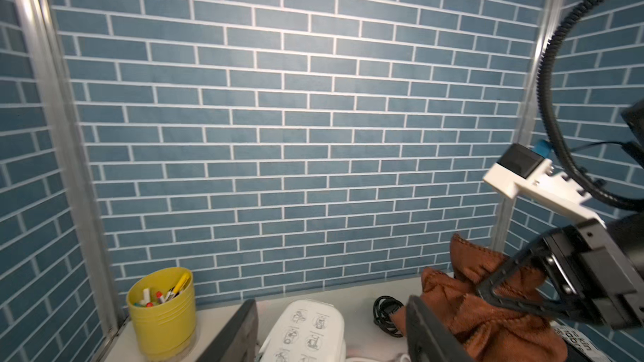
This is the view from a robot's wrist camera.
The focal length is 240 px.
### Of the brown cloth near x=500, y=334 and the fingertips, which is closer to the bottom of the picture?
The brown cloth near x=500, y=334 is nearer the bottom of the picture than the fingertips.

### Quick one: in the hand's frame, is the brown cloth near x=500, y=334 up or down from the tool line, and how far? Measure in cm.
You'd move 12.1 cm down.

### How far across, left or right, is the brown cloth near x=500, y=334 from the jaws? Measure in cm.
Roughly 14.3 cm right.

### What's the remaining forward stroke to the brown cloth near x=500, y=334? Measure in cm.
I'd say 5.5 cm.

